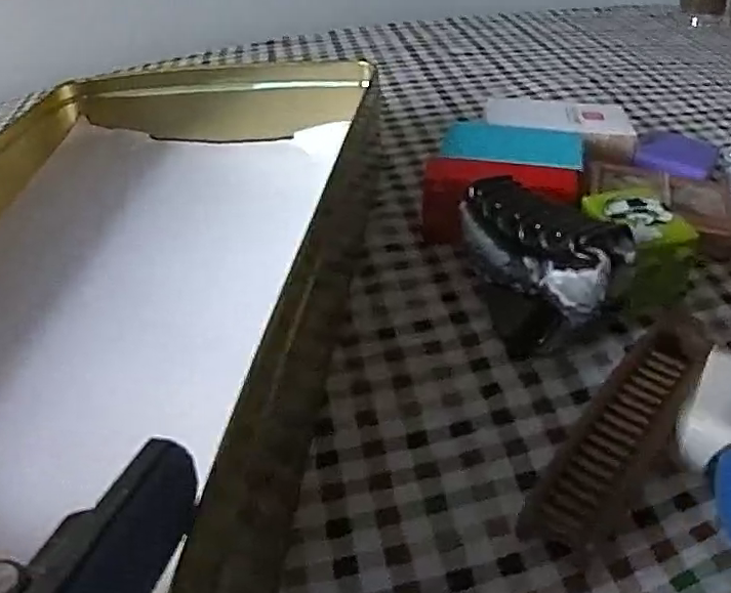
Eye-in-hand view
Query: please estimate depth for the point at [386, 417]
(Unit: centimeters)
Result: About 18.8 centimeters from the camera.
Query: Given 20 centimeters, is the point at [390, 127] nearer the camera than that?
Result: Nope
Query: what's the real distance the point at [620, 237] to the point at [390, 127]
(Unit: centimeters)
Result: 19.5 centimeters or so.
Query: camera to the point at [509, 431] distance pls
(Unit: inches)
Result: Somewhere near 7.1 inches.
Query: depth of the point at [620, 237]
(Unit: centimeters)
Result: Somewhere near 17.7 centimeters.
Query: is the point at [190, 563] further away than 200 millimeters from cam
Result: Nope
